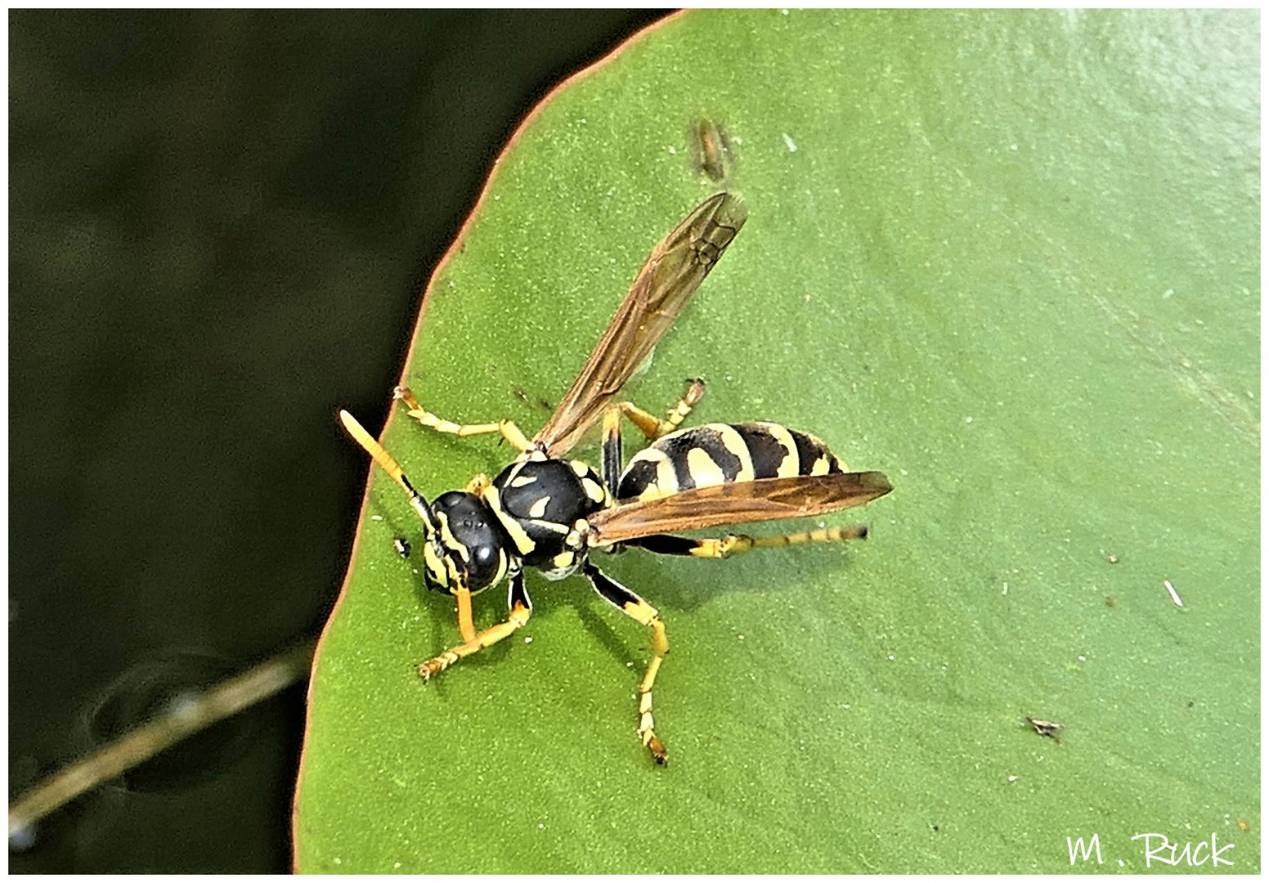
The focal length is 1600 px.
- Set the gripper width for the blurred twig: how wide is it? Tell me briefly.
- Something like 1 millimeter.
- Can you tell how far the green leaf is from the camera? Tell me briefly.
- Maybe 55 millimeters.
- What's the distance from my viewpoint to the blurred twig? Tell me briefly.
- I'd estimate 64 millimeters.
